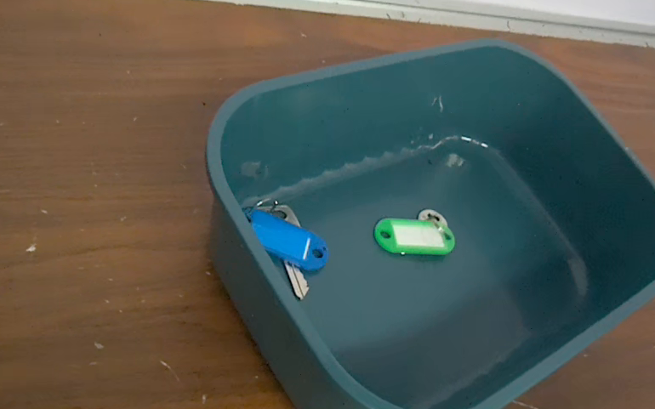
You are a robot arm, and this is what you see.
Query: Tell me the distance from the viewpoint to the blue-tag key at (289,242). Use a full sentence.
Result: In camera coordinates, the blue-tag key at (289,242) has a depth of 29 centimeters.
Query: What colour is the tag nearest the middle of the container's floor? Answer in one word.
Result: Green
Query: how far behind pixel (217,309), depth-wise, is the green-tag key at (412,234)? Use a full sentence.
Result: The depth of the green-tag key at (412,234) minus the depth of pixel (217,309) comes out to 6 centimeters.
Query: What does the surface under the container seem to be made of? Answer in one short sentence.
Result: It seems to be made of wood.
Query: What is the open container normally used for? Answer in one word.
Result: Storage
